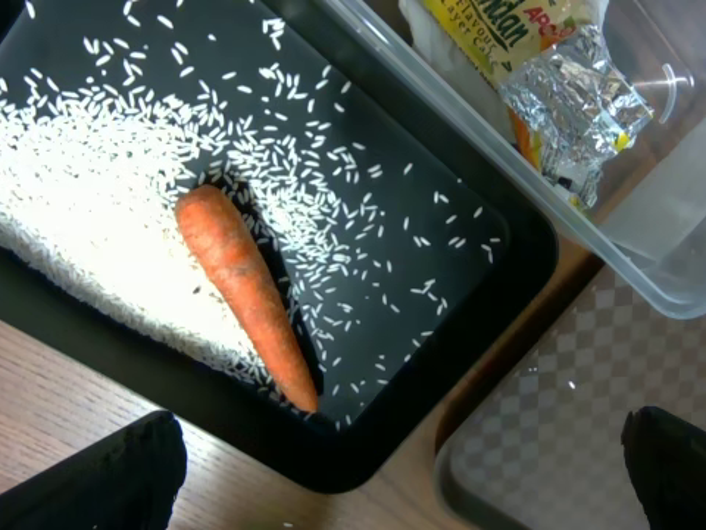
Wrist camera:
Operator: The spot at <599, 368> is how far from the camera? Reply in plain English.
Robot: Roughly 11.5 inches.
Operator: The spot at <512, 231> or the spot at <617, 435>: which one is nearer the camera? Reply in plain English.
Robot: The closer one is the spot at <512, 231>.
Operator: camera to the spot at <652, 399> distance pls
Reply in plain English.
Robot: It's 11.9 inches away.
Operator: Now find how far the spot at <652, 399> is from the spot at <512, 231>. Reply in plain English.
Robot: Roughly 6.4 inches.
